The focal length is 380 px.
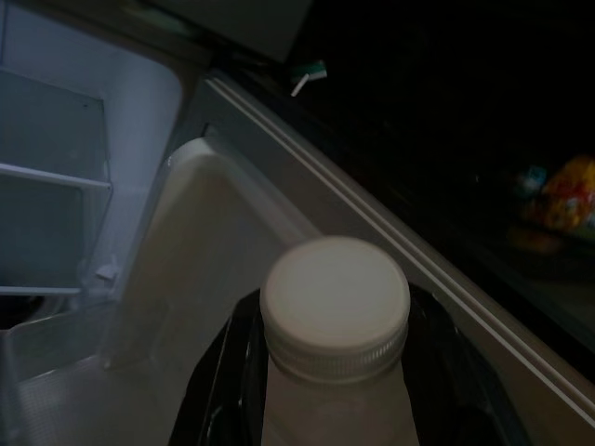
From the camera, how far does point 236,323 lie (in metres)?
0.08

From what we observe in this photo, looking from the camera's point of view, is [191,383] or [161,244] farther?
[161,244]

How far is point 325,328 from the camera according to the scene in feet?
0.26

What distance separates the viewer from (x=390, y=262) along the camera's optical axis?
0.09 meters

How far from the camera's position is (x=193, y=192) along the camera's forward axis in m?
0.29

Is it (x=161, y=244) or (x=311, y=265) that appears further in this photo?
(x=161, y=244)

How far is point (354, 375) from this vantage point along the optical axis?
7.9 centimetres

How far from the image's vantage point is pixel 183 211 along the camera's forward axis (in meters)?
0.30

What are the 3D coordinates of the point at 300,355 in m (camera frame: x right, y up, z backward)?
(0.001, -0.029, -0.079)

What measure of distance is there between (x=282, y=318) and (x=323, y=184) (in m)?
0.15

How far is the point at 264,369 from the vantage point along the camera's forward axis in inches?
3.26

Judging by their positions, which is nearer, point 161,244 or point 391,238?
point 391,238

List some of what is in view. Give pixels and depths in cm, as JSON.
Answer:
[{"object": "cap", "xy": [336, 304], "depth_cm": 8.3}]

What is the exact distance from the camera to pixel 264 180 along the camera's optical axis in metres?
0.26

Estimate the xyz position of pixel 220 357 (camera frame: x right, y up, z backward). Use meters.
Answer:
(-0.015, -0.027, -0.074)

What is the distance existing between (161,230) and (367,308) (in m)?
0.26

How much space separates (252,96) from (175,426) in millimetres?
244

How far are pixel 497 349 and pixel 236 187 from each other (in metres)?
0.18
